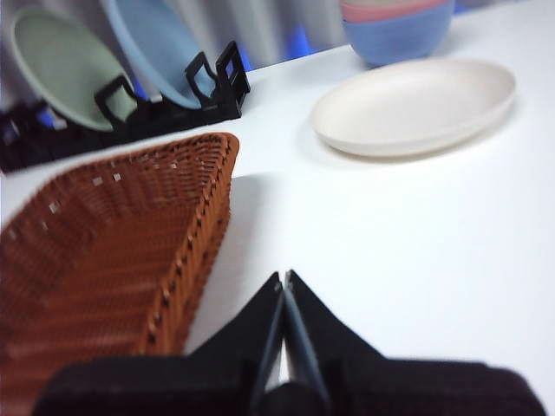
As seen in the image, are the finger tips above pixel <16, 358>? yes
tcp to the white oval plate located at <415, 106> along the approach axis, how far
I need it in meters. 0.343 m
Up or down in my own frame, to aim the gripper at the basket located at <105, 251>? down
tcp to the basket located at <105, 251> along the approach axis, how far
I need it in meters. 0.220 m
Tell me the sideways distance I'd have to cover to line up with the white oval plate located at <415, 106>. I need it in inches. 5.7 in right
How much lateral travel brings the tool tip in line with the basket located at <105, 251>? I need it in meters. 0.166 m left
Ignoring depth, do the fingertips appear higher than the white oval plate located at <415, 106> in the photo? no
